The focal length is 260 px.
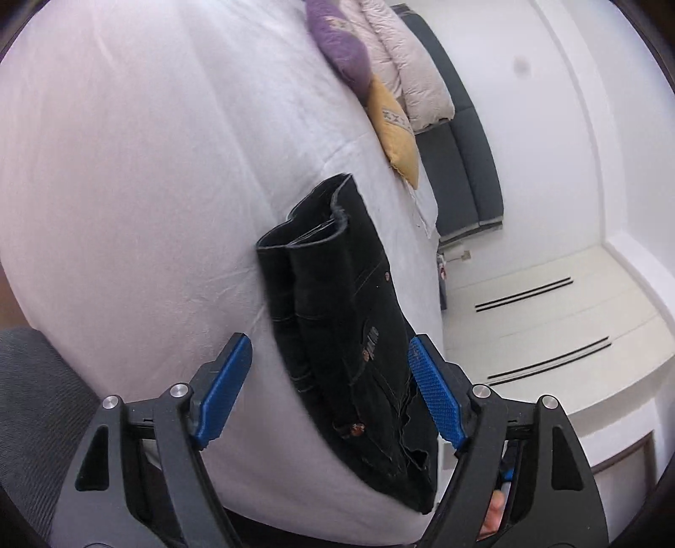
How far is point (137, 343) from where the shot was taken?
0.331 feet

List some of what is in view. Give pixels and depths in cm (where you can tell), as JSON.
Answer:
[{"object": "black pants", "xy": [350, 337]}, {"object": "white bed", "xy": [148, 169], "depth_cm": 12.2}, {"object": "yellow pillow", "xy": [397, 131], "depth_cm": 86.1}, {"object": "dark headboard", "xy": [468, 160], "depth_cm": 170.7}, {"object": "purple pillow", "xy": [342, 55], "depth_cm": 58.7}, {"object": "pale quilt", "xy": [409, 63], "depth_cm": 101.3}]

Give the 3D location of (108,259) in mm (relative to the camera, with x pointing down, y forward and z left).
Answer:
(-9, 96, 111)

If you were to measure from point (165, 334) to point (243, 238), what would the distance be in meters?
0.092

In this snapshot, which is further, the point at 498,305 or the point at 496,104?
the point at 498,305

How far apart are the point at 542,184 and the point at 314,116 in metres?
2.344

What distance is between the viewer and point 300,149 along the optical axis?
30.8 cm

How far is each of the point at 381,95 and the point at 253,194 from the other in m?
0.954

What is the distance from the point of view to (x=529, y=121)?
1.383 meters

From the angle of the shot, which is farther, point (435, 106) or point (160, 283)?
point (435, 106)

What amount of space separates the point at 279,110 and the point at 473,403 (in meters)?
0.356

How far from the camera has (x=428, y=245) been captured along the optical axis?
1.427 metres

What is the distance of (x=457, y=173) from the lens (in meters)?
1.768

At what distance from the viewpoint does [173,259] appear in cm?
12.9

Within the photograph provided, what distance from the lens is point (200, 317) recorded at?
13.9 centimetres

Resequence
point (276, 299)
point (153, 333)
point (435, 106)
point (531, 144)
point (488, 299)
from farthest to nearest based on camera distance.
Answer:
point (488, 299), point (531, 144), point (435, 106), point (276, 299), point (153, 333)

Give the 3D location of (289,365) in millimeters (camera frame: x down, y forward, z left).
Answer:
(67, 188, 31)

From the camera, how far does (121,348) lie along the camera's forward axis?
0.092 m
